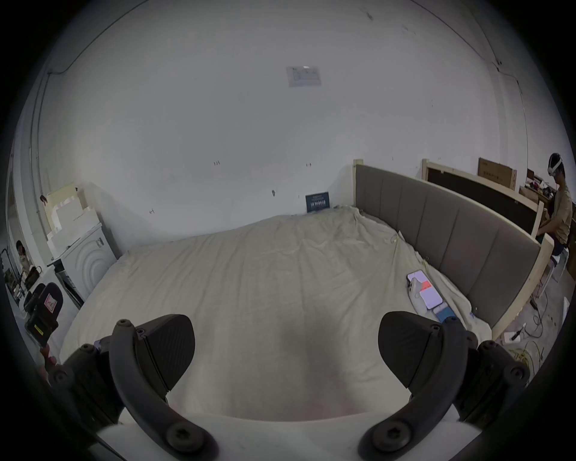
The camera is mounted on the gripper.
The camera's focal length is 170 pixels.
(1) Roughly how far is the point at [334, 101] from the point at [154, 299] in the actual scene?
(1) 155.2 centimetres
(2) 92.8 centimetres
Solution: (1)
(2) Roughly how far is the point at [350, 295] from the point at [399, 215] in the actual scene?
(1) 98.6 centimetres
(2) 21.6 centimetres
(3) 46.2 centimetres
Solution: (3)
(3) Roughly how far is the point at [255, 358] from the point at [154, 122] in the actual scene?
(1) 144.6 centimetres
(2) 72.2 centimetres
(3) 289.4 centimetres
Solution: (1)
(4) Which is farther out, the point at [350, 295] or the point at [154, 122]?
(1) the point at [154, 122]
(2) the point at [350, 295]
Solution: (1)
